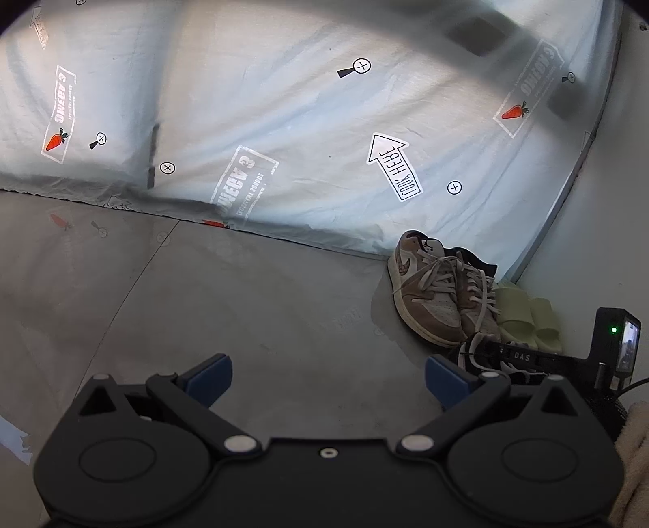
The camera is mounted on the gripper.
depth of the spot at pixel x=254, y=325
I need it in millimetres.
Maybe 360 mm.
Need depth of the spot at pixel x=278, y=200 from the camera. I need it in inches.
20.7 in, roughly.
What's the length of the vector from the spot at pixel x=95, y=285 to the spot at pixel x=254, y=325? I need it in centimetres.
~22.6 cm
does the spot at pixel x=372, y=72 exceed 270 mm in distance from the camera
Yes.
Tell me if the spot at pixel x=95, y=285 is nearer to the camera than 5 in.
No.
